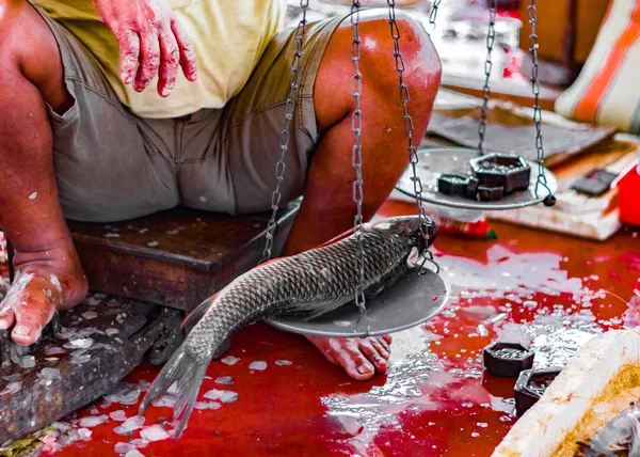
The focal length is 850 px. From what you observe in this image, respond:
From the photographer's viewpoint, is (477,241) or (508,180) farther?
(477,241)

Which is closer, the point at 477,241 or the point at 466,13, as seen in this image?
the point at 477,241

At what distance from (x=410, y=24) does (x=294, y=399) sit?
126 cm

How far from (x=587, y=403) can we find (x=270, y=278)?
92 centimetres

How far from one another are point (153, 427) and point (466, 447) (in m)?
0.92

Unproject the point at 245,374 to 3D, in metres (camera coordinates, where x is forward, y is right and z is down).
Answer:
(2.84, -0.25, 0.49)

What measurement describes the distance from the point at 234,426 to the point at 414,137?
111 centimetres

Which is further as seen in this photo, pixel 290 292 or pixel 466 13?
pixel 466 13

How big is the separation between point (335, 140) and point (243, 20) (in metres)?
0.50

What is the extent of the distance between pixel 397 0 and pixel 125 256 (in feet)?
18.0

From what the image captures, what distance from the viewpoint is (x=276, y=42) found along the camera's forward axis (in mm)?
2943

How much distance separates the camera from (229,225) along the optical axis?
3.07m

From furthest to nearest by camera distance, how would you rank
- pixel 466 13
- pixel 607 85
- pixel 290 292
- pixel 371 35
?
pixel 466 13 → pixel 607 85 → pixel 371 35 → pixel 290 292

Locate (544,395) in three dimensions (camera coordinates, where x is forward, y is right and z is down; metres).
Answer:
(2.24, 0.59, 0.44)

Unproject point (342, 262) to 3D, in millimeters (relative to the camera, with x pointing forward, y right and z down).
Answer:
(2375, 64, 94)

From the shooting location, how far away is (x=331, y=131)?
9.21 feet

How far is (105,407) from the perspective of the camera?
8.61 feet

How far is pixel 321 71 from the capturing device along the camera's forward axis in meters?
2.75

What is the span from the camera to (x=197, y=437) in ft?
8.16

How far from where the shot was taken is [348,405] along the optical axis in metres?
2.67

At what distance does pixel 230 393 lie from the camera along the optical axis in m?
2.71

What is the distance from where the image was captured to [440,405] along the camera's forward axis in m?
2.68

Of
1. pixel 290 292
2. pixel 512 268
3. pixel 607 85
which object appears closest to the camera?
pixel 290 292
